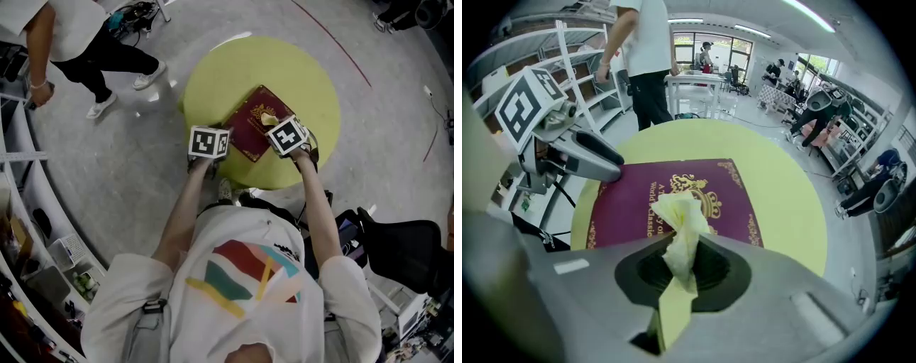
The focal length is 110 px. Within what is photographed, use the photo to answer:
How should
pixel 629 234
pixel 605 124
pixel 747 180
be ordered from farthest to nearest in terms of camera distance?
1. pixel 605 124
2. pixel 747 180
3. pixel 629 234

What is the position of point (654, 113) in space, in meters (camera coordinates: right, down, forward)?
(-0.250, -0.498, 0.719)

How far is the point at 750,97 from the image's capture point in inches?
124.03

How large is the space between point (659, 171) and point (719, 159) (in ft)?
0.33

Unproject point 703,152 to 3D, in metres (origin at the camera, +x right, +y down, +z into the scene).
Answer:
(0.038, -0.062, 0.251)

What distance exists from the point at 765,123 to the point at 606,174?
9.462 ft

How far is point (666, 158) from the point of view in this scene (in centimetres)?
23.9

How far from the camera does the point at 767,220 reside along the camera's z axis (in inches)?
6.40

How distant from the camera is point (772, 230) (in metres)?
0.15

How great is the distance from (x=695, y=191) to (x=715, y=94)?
4.093ft

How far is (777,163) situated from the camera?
0.24m

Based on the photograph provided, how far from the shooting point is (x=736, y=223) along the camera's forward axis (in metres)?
0.12

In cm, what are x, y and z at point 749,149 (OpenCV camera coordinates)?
(17.1, -8.1, 26.5)

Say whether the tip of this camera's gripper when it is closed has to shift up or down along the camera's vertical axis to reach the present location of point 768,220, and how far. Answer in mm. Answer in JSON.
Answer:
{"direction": "down", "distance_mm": 25}

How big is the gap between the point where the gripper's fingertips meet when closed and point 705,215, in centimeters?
3.5

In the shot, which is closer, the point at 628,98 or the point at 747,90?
the point at 628,98

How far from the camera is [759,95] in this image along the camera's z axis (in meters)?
2.26

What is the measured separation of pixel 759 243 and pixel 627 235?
165 millimetres

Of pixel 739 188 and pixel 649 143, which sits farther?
pixel 649 143

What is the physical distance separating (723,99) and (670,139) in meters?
3.27

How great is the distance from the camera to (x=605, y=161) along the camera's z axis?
129 millimetres

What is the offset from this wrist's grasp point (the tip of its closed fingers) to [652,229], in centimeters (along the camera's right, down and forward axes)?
(-3.7, 1.1, 1.7)

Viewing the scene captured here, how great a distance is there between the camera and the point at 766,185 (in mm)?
204

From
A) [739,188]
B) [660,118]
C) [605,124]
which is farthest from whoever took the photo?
[605,124]

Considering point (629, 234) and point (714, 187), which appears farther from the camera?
point (714, 187)

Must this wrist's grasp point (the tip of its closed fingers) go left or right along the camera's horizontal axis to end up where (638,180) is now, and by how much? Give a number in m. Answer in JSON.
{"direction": "left", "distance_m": 0.067}

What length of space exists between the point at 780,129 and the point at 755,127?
2.637 ft
